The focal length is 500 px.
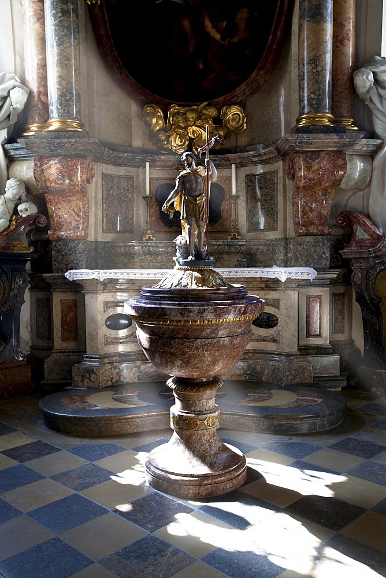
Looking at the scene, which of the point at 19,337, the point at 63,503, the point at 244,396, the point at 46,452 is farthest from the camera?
the point at 19,337

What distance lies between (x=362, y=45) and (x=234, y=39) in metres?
1.47

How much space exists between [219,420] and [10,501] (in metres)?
1.33

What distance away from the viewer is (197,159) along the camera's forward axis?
231 inches

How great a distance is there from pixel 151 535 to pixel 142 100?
202 inches

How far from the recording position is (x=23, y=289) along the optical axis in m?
5.30

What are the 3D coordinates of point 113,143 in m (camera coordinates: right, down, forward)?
(-0.97, -1.78, 6.07)

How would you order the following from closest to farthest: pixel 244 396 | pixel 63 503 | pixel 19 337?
pixel 63 503
pixel 244 396
pixel 19 337

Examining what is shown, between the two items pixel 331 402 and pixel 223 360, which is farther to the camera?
pixel 331 402

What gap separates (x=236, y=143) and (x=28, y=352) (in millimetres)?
3556

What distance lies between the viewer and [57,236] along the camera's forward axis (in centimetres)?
539

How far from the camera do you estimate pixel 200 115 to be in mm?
6098

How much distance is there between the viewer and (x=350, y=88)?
5.57 meters

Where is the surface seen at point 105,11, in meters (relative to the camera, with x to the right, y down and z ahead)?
(-1.02, -3.24, 5.79)

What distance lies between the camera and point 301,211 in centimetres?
534

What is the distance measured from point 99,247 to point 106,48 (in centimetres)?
239

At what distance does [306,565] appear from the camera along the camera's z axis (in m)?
2.24

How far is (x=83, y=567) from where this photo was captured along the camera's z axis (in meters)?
2.24

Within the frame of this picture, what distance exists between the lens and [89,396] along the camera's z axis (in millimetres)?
4574

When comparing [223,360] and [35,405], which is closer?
[223,360]

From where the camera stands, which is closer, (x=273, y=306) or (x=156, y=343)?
(x=156, y=343)

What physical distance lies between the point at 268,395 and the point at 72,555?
256 cm

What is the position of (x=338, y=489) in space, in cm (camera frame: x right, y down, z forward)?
(88, 122, 301)
